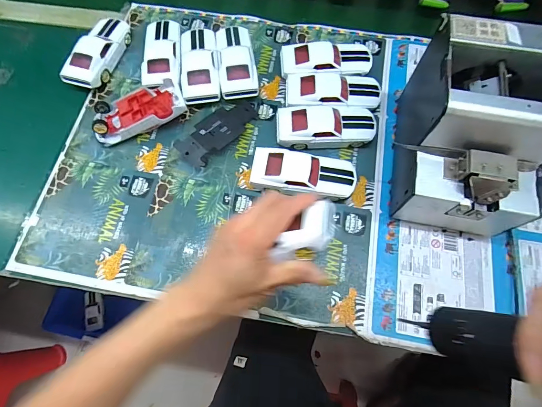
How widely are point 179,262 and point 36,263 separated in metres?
0.173

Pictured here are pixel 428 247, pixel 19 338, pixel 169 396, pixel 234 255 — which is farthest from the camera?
pixel 19 338

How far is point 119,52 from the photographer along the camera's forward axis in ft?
1.563

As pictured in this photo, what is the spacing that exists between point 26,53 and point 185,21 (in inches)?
10.06

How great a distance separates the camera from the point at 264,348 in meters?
0.556

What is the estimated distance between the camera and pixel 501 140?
31.2 cm

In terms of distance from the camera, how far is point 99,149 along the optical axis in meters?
0.435

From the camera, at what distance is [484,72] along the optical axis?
32.9 centimetres

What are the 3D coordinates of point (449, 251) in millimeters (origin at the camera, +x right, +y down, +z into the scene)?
(214, 58, 378)

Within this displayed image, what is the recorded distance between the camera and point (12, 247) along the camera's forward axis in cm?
39.0

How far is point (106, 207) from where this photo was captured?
15.95 inches

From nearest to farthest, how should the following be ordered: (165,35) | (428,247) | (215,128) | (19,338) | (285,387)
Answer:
(428,247)
(215,128)
(165,35)
(285,387)
(19,338)

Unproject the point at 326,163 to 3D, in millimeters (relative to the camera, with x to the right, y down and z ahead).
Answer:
(70, -50, 398)

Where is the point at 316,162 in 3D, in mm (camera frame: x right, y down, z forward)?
(58, -52, 396)

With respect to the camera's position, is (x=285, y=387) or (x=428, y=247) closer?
(x=428, y=247)

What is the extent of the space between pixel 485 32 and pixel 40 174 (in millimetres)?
546

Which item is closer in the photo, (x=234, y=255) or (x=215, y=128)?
(x=234, y=255)

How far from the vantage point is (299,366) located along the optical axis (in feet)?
1.760

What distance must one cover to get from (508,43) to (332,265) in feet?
0.933

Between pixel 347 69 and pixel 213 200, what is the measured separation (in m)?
0.268

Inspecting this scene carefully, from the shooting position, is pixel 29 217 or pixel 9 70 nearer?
pixel 29 217

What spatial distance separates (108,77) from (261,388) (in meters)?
0.553

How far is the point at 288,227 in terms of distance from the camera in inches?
11.32
